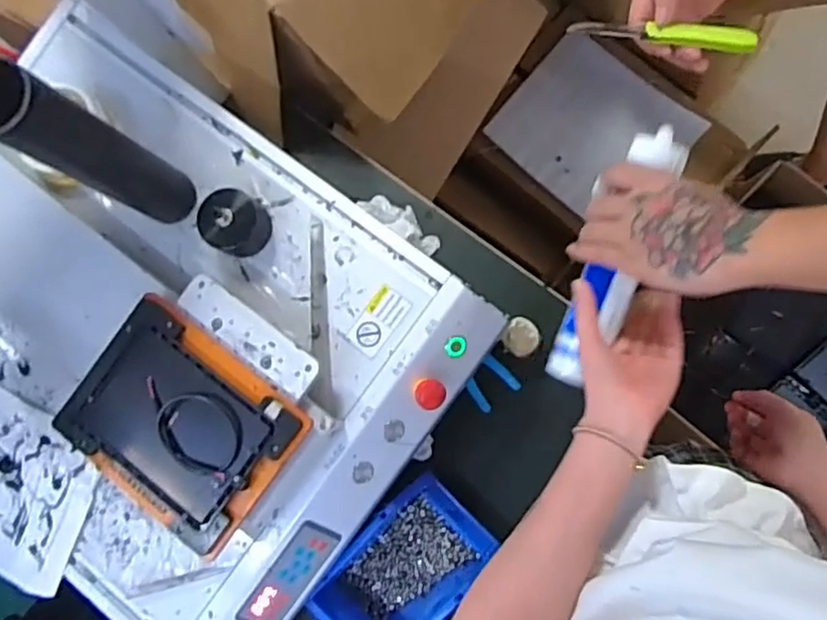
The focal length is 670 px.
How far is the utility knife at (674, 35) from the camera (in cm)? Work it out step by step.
Edges: (575, 23), (758, 43)
Actual span across the view ≈ 17.1 cm
Span in the image = √((758 - 575)² + (43 - 23)²) = 184 px
Distance from the camera = focal length · actual span / span in the image = 670 · 17.1 / 184 = 62.3 cm
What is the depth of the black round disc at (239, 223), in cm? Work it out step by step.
Edges: (196, 223), (272, 223)
Actual span across the view ≈ 7.2 cm
Span in the image = 272 - 196 = 76 px
Distance from the camera = focal length · actual span / span in the image = 670 · 7.2 / 76 = 63.5 cm
